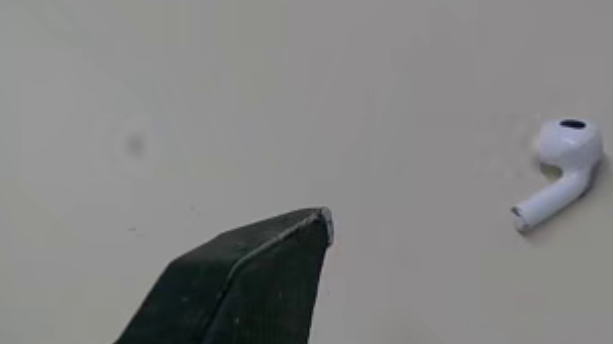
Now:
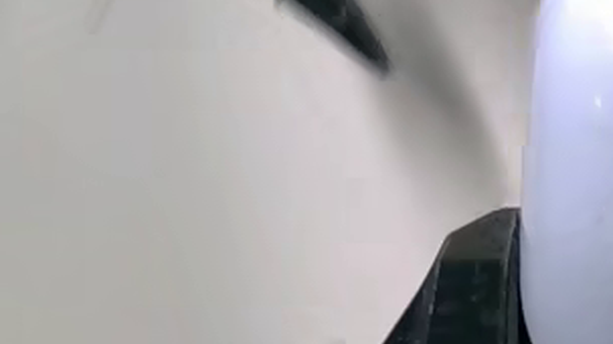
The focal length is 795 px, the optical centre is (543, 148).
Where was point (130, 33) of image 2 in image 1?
out of view
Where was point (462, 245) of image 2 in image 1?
on the gripper
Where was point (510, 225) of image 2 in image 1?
on the gripper
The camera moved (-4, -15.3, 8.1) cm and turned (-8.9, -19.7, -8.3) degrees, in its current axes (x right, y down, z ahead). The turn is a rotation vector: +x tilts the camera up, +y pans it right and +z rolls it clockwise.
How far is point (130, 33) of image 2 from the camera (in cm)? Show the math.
Match in image 1: out of view, so can't triangulate
Depth by eye ≈ 20.3 cm
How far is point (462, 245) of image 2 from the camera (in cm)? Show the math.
Match in image 1: it moves with the camera, so can't triangulate
Depth by eye ≈ 7.8 cm
